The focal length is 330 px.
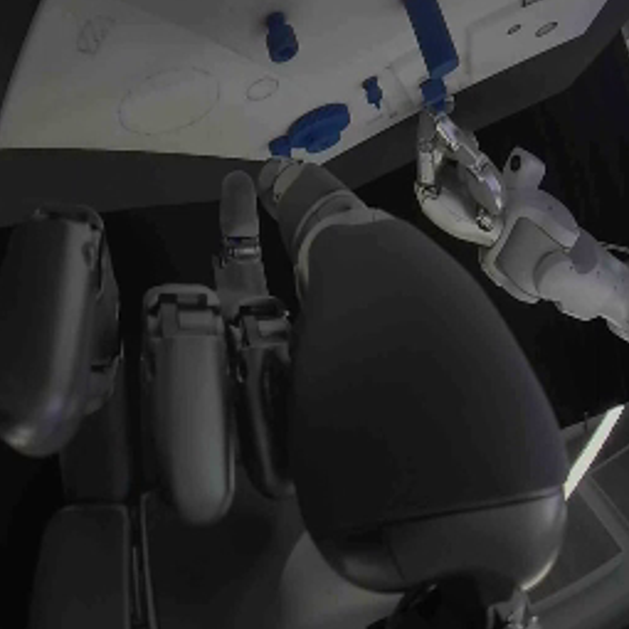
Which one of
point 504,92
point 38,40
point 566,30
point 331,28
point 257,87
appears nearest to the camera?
point 38,40

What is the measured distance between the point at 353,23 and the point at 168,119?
0.390ft

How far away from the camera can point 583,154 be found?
37.82 inches

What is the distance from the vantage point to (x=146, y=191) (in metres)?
0.268

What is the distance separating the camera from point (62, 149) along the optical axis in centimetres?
14.8

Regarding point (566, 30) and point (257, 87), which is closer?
point (257, 87)

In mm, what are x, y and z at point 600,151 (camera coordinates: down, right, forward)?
(-458, 1111, 927)

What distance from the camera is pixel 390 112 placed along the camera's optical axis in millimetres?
333

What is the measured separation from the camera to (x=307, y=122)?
255mm

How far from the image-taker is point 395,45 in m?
0.194

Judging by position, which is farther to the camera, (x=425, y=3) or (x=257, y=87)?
(x=257, y=87)

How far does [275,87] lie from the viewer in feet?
0.638

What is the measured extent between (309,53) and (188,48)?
2.45 inches

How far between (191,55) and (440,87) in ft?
0.708

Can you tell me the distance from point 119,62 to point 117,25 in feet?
0.069

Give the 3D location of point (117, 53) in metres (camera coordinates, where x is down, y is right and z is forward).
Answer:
(-0.087, -0.085, 0.107)

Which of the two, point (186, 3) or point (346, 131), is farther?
point (346, 131)

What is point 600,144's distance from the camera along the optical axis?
3.032ft

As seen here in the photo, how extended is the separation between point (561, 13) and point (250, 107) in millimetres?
278

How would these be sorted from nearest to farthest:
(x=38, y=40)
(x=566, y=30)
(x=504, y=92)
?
(x=38, y=40), (x=566, y=30), (x=504, y=92)

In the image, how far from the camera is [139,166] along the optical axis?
21.7 centimetres

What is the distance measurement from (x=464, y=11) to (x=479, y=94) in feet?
0.854

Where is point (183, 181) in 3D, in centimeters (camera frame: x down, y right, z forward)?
(-9.9, -12.4, 28.7)
